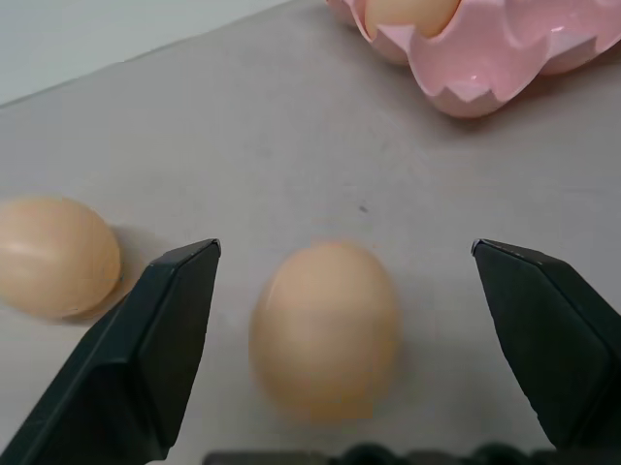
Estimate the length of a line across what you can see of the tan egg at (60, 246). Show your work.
True size ≈ 4.2 cm
Opposite edges: (60, 199), (60, 317)
Size in pixels = 317 − 199 = 118 px
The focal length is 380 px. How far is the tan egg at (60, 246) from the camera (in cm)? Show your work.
Depth = focal length × true size ÷ size in pixels = 380 × 4.2 ÷ 118 = 13.5 cm
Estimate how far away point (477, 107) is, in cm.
15.8
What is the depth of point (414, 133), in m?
0.186
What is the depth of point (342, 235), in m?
0.157
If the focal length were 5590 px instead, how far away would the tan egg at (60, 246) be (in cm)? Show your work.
Depth = focal length × true size ÷ size in pixels = 5590 × 4.2 ÷ 118 = 199.0 cm
